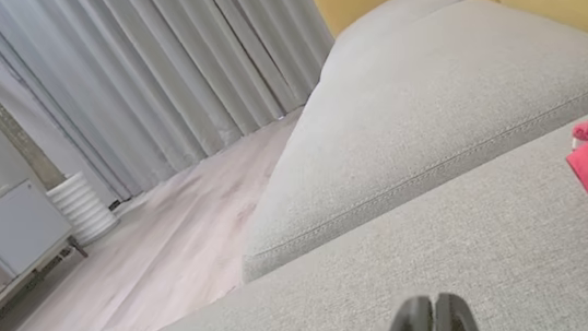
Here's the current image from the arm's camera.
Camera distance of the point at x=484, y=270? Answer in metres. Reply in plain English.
The image puts the point at x=484, y=270 at a depth of 0.27 metres.
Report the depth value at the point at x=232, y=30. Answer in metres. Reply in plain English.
The point at x=232, y=30 sits 3.74 metres from the camera.
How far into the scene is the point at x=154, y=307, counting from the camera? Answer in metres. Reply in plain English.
The distance between the camera and the point at x=154, y=307 comes out to 1.82 metres.
